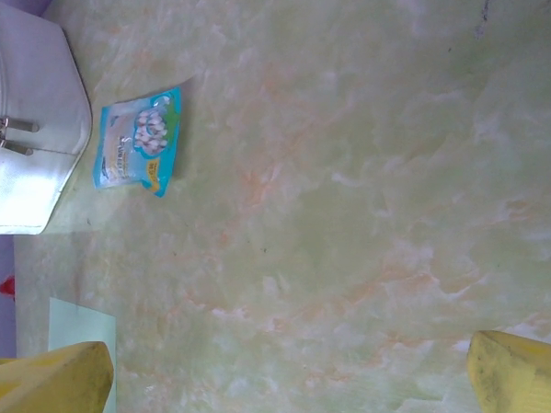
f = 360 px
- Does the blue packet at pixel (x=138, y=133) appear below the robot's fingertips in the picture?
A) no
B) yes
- A
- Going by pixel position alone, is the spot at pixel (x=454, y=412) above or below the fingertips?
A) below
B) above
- A
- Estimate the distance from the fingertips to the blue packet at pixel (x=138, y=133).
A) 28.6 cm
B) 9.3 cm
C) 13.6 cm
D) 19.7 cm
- A
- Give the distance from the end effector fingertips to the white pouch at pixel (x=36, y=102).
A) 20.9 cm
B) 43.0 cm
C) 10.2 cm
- B
